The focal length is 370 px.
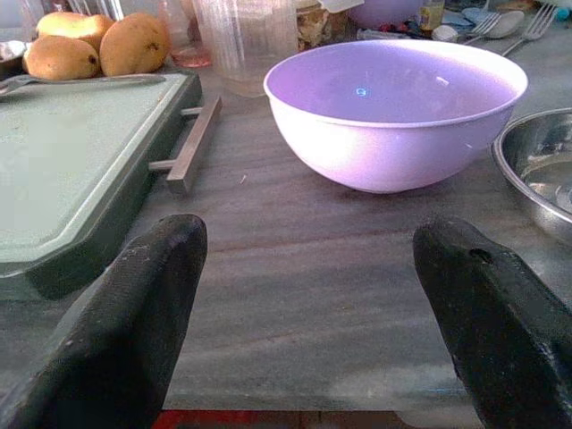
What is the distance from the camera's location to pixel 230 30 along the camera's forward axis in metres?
0.327

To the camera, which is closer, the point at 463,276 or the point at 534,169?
the point at 463,276

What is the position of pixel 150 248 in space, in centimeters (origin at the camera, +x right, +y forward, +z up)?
(-2.8, 7.3, -0.7)

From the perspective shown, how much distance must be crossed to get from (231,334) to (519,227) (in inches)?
5.90

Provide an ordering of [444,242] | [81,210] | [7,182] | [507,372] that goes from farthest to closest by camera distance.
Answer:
[7,182] → [81,210] → [444,242] → [507,372]

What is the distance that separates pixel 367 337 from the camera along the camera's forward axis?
144 millimetres

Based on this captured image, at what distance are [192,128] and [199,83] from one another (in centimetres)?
11.8

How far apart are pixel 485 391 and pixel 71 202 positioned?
0.700 ft

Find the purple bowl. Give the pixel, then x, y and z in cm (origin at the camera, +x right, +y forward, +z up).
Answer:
(393, 111), at (7.4, 24.9, 7.1)

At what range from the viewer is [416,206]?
0.659 ft

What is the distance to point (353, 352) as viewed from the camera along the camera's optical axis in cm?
14.0

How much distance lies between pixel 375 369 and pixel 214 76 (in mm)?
379

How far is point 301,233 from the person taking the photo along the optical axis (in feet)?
0.637

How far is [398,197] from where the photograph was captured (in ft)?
0.685

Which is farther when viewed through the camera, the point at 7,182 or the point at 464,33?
the point at 464,33

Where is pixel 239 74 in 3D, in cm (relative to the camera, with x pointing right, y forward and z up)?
(-4.5, 34.9, 13.4)

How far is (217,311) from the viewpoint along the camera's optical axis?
0.526 ft

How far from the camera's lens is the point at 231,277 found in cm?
17.5
